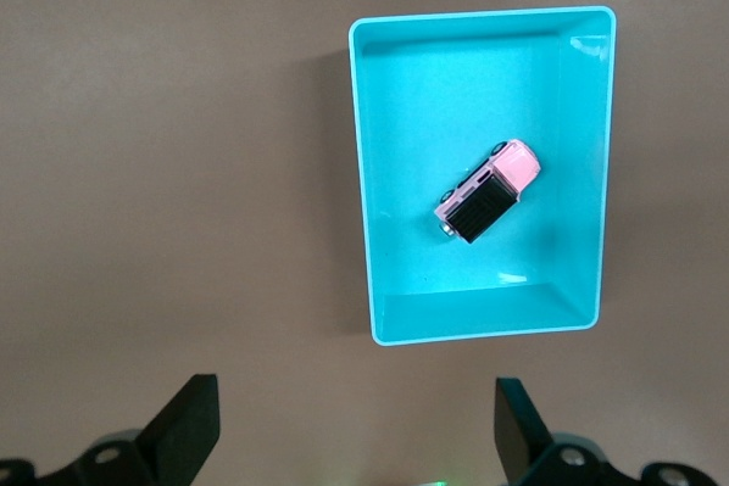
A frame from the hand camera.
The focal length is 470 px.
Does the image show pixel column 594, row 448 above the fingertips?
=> No.
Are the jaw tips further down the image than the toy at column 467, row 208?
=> Yes.
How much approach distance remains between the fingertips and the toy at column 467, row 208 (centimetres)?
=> 34.9cm in the pointing direction.
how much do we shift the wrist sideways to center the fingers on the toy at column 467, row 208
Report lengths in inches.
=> From here, 3.7in right.
